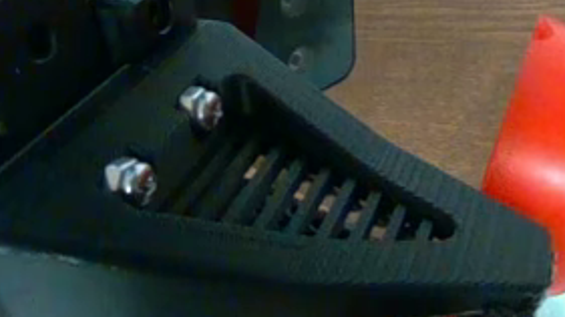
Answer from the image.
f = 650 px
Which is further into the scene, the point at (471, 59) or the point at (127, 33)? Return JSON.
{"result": "point at (471, 59)"}
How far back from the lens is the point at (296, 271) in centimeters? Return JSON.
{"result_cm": 9.0}
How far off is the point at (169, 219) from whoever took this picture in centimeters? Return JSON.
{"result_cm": 9.2}
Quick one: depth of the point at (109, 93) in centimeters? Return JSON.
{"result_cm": 11.1}
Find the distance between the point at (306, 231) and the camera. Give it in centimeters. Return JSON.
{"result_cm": 10.3}
